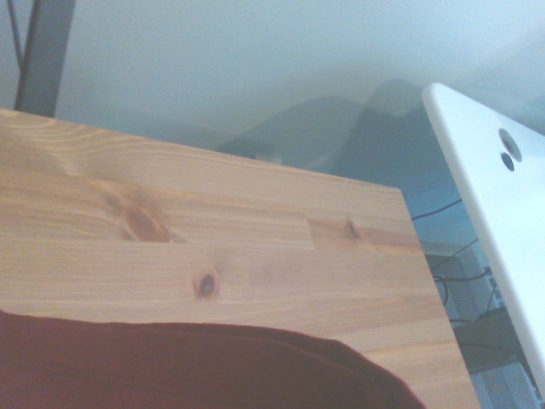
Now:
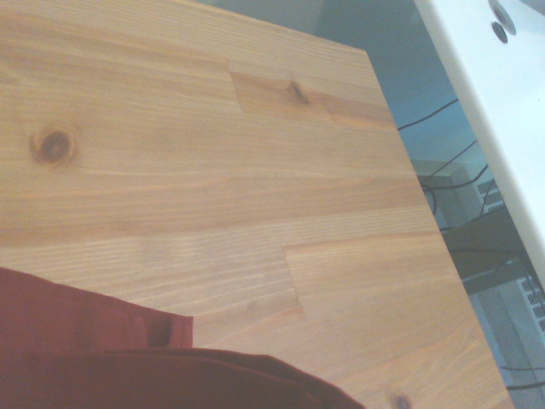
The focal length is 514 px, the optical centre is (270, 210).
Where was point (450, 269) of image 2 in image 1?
[464, 373]
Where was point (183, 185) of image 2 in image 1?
[279, 309]
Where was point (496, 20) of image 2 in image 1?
[505, 150]
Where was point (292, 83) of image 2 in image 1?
[348, 222]
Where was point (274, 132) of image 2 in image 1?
[336, 263]
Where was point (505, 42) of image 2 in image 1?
[512, 170]
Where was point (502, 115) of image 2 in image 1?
[508, 240]
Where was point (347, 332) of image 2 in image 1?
out of view
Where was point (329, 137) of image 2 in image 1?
[373, 264]
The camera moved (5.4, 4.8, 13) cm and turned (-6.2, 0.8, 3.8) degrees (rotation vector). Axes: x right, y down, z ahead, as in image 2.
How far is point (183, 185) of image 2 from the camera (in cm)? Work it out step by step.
In image 1: (279, 309)
Lens distortion: small
Without the rotation = (279, 309) rotated by (6.2, -0.8, -3.8) degrees = (276, 252)
Disparity in x = 276 - 183 = 93 px
Pixels from centre = 276 - 270 = 6 px
Depth = (focal length × move right - pixels from centre × move ahead) / disparity = (514 × 5.4 - 6 × 13) / 93 = (2775.6 - 78) / 93 = 2697.6 / 93 = 29.0 cm
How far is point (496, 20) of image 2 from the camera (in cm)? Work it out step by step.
In image 1: (505, 150)
Lens distortion: small
Without the rotation = (505, 150) rotated by (6.2, -0.8, -3.8) degrees = (495, 78)
Disparity in y = 78 - 20 = 58 px
Pixels from centre = 78 - 210 = -132 px
Depth = (focal length × move down - pixels from centre × move ahead) / disparity = (514 × 4.8 - (-132) × 13) / 58 = (2467.2 - (-1716)) / 58 = 4183.2 / 58 = 72.1 cm
